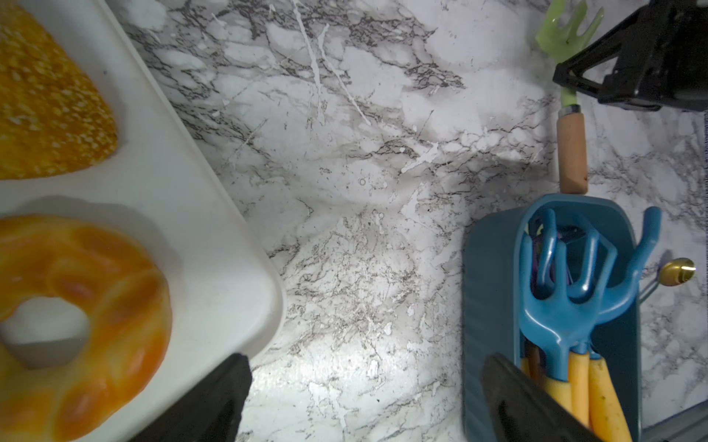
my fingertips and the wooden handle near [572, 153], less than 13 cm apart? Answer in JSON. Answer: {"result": false}
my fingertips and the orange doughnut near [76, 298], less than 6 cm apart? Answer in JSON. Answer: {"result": false}
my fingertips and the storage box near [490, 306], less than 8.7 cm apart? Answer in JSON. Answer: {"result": false}
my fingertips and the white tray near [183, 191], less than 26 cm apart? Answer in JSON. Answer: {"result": true}
